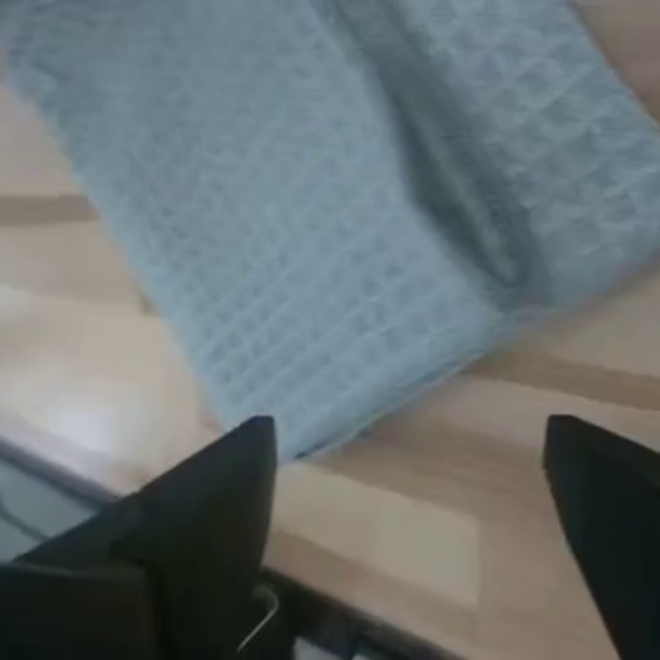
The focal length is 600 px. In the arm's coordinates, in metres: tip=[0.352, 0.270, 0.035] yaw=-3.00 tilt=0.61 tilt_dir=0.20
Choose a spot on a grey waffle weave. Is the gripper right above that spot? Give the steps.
Grey waffle weave: at (382, 175)
Going straight down, the gripper lands at: (504, 349)
Gap right in the image ≈ -0.036 m
Gap up in the image ≈ 0.038 m
Image right, in the arm's axes = (cos(yaw), sin(yaw)) = (cos(-3.00), sin(-3.00)) = (-0.990, -0.141)
Image up, in the arm's axes = (-sin(yaw), cos(yaw)) = (0.141, -0.990)
Move = gap right × image right + gap up × image up = -0.036 × (-0.990, -0.141) + 0.038 × (0.141, -0.990) = (0.041, -0.033) m
New position = tip + move = (0.352, 0.270) + (0.041, -0.033) = (0.393, 0.237) m
Length of the move = √(0.041² + (-0.033)²) = 0.053 m
Lined up (within 0.02 m)? 0.053 ≥ 0.02, so no
